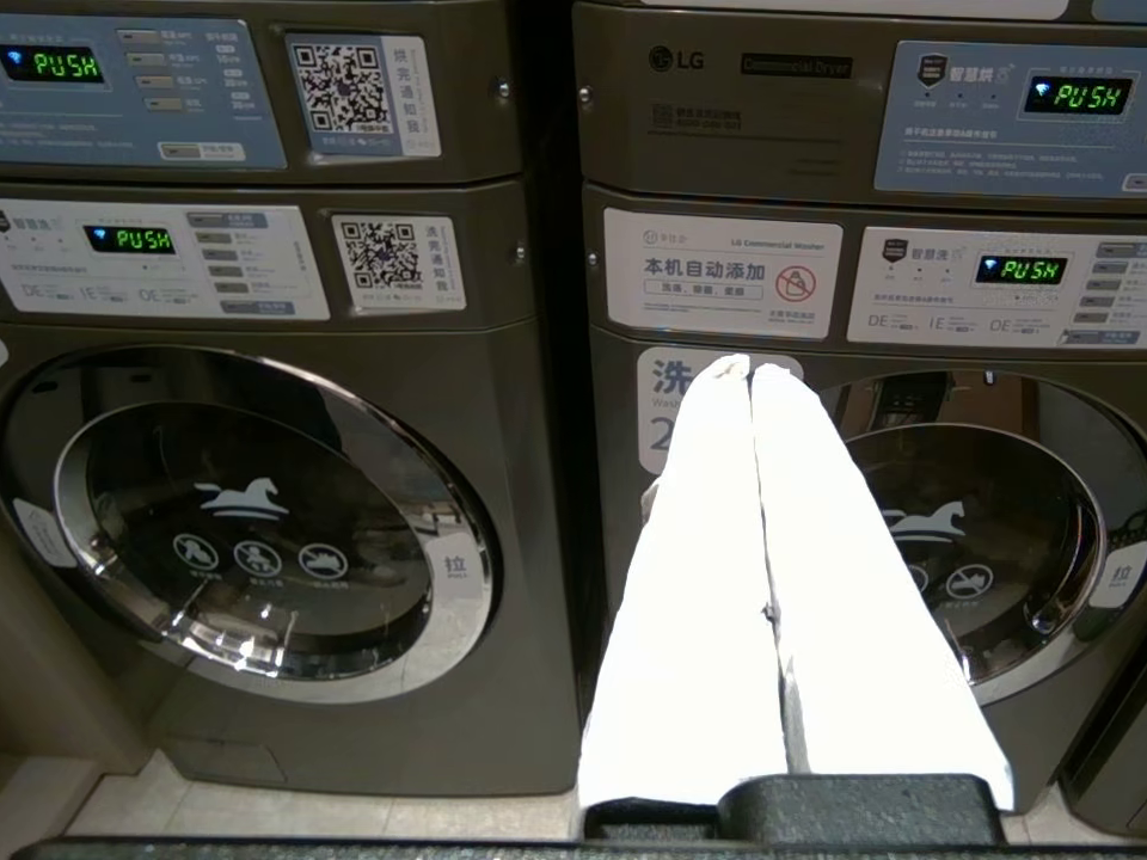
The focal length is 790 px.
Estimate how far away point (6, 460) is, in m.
0.877
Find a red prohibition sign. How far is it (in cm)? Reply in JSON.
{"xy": [796, 278], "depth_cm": 66.6}
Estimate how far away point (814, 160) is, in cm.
60.0
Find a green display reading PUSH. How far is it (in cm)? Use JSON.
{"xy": [1003, 270], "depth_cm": 64.7}
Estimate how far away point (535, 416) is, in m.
0.821
